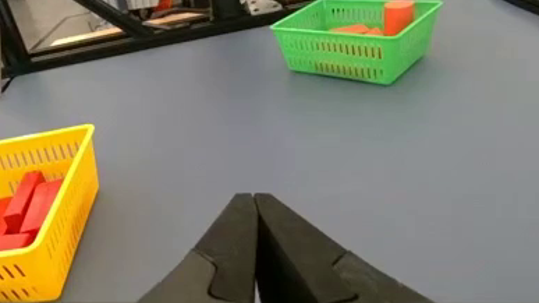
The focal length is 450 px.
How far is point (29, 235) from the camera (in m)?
0.30
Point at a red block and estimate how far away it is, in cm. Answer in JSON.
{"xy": [16, 210], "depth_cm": 33.1}
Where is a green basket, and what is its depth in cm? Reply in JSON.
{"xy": [371, 59], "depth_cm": 43.7}
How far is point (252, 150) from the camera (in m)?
0.39
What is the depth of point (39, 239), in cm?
26.3
